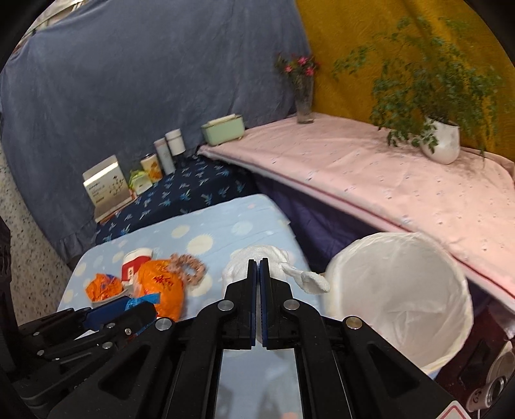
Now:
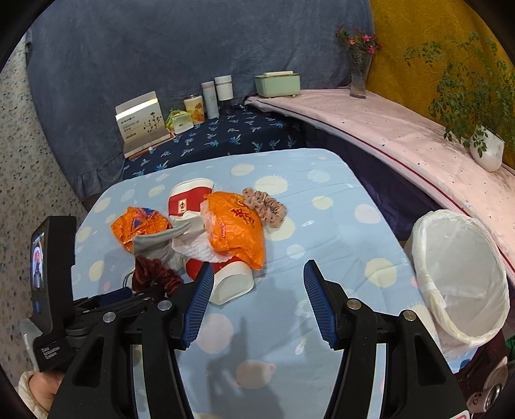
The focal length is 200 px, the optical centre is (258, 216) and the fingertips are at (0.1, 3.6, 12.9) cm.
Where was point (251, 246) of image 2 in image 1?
[164, 306]
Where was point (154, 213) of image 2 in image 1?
[114, 279]
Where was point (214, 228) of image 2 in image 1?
[140, 294]
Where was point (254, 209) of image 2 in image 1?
[174, 273]
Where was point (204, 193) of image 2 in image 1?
[143, 262]
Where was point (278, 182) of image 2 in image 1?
[205, 241]
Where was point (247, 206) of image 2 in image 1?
[168, 271]
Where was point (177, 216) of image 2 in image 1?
[127, 281]
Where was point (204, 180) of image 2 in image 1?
[144, 249]
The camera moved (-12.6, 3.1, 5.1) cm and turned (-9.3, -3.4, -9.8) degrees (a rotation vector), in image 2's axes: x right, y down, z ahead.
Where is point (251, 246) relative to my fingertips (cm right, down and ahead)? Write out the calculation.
In image 1: (164, 306)
Lens distortion: too large to triangulate
Depth by eye ~ 21.3 cm
Right of the camera = (x - centre x) * depth / focal length = (251 - 258) * 21.3 / 200 = -0.7 cm
Down from the camera = (y - centre y) * depth / focal length = (246 - 216) * 21.3 / 200 = 3.2 cm
From the fingertips = (right, down, depth) - fingertips = (-0.7, 3.2, 21.3) - (0.1, 3.6, 12.9) = (-0.8, -0.4, 8.4) cm
Between the fingers? no
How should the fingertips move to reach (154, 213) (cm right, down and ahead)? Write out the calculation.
In image 1: (114, 279)
Lens distortion: too large to triangulate
Depth by eye ~ 31.4 cm
Right of the camera ~ -18.2 cm
Down from the camera ~ -0.5 cm
From the fingertips = (right, down, depth) - fingertips = (-18.2, -0.5, 31.4) - (0.1, 3.6, 12.9) = (-18.3, -4.1, 18.5) cm
Between the fingers? no
